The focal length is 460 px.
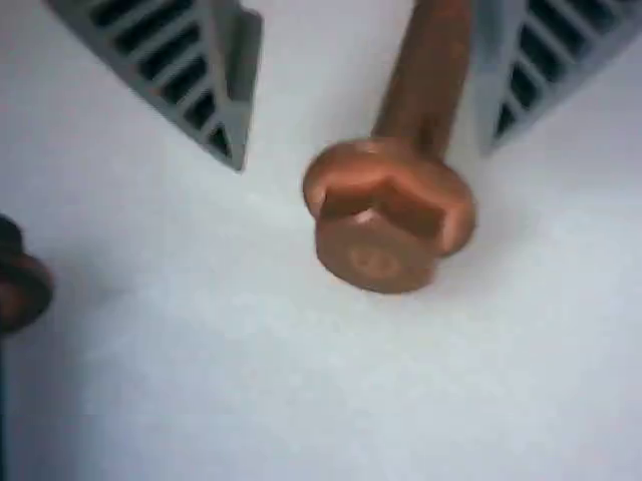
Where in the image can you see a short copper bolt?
[386,225]

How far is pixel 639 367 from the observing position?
18.1cm
